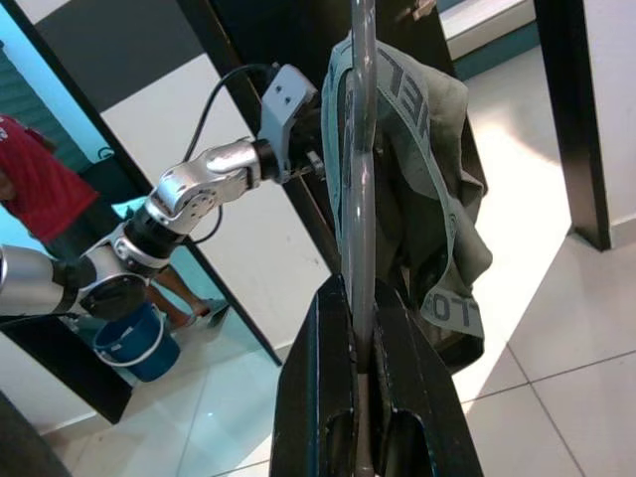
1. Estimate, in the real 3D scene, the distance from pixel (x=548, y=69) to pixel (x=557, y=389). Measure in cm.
Roughly 76.0 centimetres
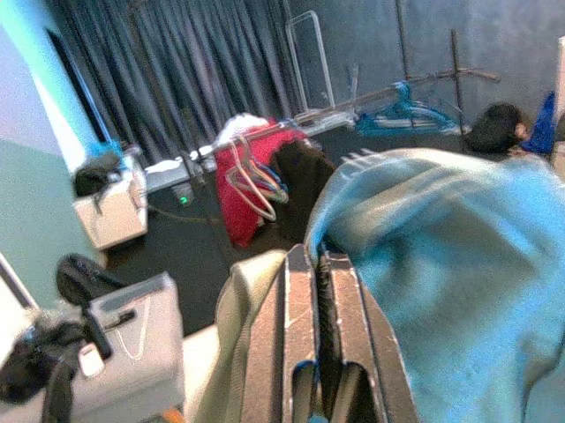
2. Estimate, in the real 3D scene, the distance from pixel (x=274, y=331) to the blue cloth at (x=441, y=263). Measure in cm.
Roughly 6.2 centimetres
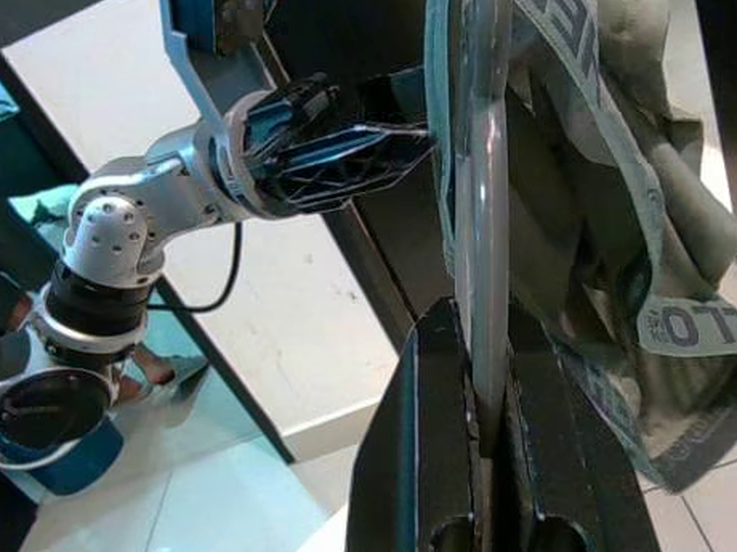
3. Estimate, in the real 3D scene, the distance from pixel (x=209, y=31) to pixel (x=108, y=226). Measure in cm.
Roughly 12.3 centimetres
